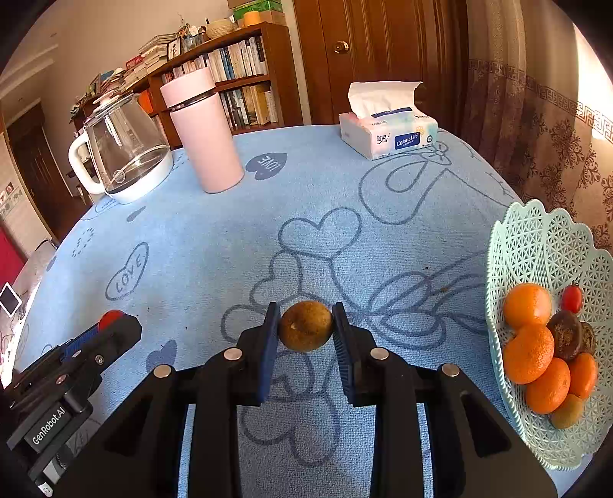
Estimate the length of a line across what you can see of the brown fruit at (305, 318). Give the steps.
True size ≈ 2.7 cm
Edges: (305, 300), (305, 352)
Size in the image = 352 − 300 = 52 px
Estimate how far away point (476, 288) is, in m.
0.150
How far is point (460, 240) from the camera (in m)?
0.182
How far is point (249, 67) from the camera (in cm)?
84.3
